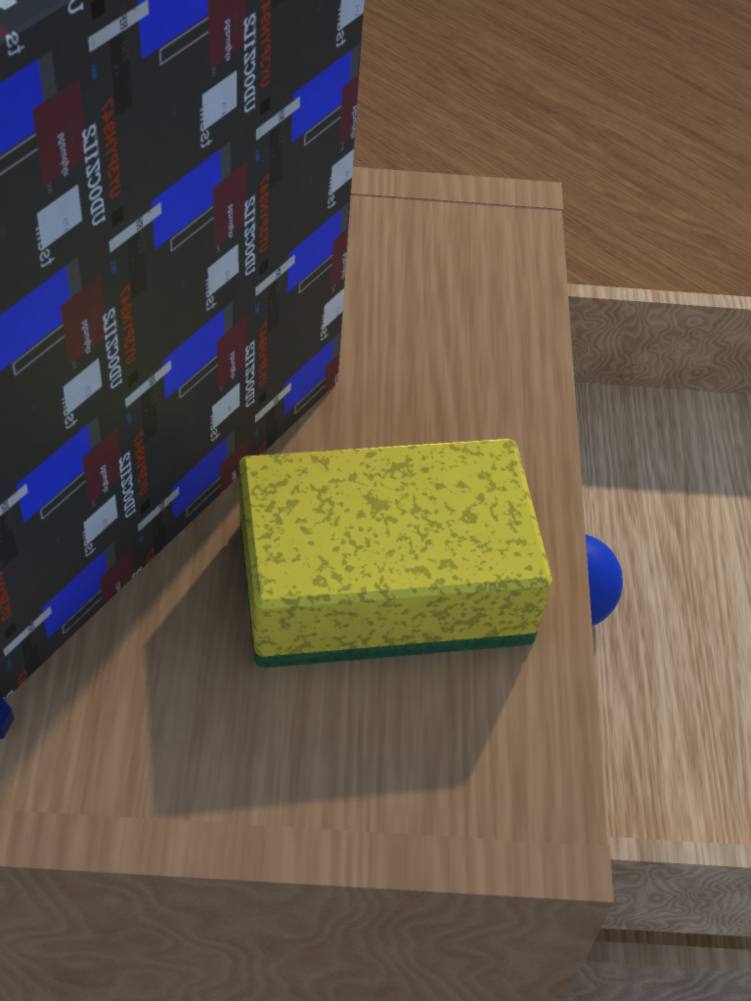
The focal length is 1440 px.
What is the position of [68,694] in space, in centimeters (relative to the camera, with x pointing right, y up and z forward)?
(-9.8, -6.2, 46.1)

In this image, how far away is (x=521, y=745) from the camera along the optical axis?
0.460 meters

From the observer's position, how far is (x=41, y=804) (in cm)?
43.7

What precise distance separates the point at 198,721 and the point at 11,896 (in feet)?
0.252

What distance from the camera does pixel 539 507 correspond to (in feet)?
1.708

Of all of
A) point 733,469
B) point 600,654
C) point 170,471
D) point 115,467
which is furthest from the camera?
point 733,469

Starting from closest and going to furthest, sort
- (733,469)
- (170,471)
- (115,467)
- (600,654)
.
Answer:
1. (115,467)
2. (170,471)
3. (600,654)
4. (733,469)

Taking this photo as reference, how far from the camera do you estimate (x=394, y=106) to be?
295.2cm

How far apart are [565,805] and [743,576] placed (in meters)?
0.204

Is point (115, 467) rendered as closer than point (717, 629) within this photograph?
Yes

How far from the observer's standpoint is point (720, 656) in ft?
1.936

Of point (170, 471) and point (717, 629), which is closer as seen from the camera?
point (170, 471)

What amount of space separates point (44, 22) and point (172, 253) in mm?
99

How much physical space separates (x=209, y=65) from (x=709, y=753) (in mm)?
331

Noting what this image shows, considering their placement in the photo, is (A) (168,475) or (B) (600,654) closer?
(A) (168,475)

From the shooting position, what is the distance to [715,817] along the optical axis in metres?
0.545

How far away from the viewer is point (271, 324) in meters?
0.479

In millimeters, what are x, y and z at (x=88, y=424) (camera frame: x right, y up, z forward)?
(-82, 22, 414)

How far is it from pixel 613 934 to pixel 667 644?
12.6cm

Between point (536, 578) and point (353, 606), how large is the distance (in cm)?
5.8

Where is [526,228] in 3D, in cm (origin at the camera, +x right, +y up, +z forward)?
(6.4, 11.6, 61.4)

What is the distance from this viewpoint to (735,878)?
481 millimetres

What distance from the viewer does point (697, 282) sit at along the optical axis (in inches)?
105.68
